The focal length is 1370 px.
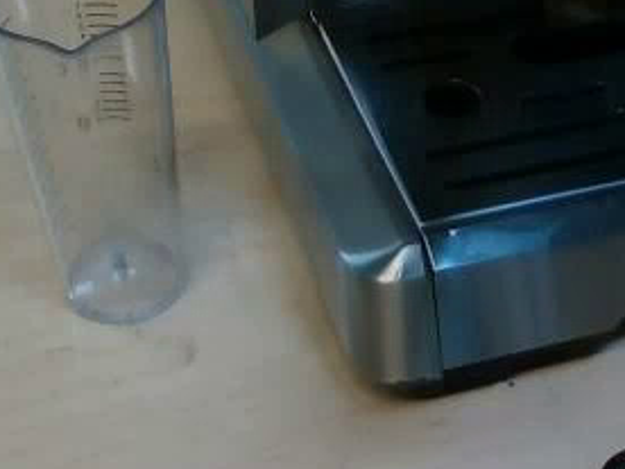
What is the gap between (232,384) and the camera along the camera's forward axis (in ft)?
1.384

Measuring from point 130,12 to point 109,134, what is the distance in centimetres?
3.6

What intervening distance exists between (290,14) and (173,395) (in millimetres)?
136

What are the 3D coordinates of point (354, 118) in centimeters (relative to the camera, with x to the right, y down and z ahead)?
(1.3, -3.6, 42.8)

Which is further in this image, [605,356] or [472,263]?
[605,356]

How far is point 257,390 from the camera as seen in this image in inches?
16.53

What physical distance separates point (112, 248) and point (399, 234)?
92 millimetres

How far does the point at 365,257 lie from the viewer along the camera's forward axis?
0.388m

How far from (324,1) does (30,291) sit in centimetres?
13.6

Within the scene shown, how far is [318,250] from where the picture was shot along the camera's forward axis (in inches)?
16.45

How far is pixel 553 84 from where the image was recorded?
1.432 feet

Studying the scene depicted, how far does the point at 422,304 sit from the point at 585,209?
56mm

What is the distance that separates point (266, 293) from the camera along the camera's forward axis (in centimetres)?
45.0

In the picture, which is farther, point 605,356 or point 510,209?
point 605,356

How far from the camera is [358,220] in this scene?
15.67 inches

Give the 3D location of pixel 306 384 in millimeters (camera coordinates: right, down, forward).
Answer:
(-2, 46, 421)

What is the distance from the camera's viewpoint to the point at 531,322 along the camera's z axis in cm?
40.1

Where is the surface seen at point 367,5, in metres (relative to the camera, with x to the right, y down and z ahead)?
(0.018, -0.075, 0.457)

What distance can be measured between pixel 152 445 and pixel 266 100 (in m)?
0.122

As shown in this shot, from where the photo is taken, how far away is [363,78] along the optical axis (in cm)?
44.1

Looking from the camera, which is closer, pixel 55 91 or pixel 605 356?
pixel 55 91
